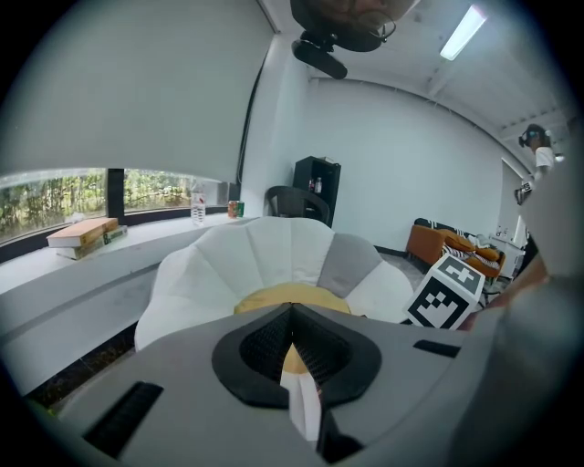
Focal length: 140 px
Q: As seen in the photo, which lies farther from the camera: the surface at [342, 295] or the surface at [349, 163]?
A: the surface at [349, 163]
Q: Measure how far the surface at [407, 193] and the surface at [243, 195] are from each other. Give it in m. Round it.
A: 2.3 m
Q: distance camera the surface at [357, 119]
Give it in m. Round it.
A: 1.6 m
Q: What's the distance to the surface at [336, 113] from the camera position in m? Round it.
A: 1.7 m
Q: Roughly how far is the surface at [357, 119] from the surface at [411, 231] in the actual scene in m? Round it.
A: 1.9 m
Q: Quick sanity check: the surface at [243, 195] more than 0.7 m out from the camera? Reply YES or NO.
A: YES
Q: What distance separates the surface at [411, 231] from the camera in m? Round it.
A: 1.7 m
